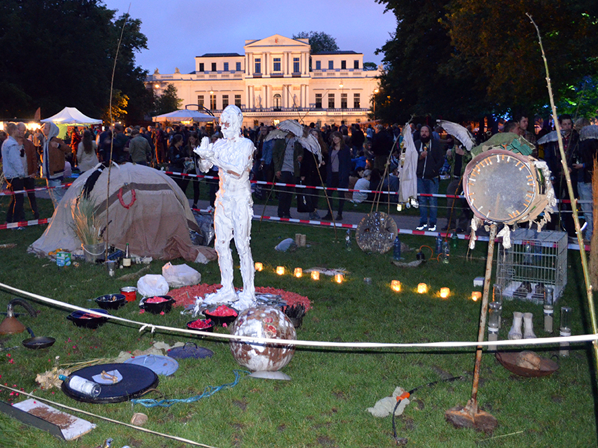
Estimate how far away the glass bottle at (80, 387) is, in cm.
458.2
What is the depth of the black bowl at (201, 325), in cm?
601.8
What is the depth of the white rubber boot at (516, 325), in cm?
571.9
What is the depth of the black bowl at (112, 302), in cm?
688.3
